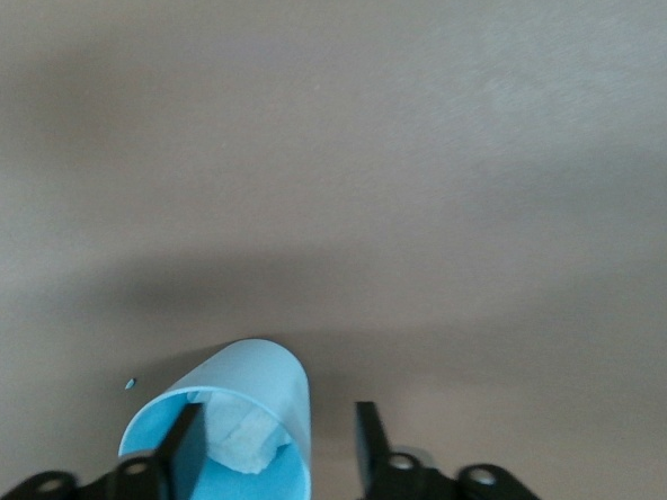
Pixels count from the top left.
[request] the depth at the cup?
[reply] about 7.4 inches
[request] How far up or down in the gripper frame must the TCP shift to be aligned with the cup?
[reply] up: 0.4 inches
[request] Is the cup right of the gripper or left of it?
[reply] left
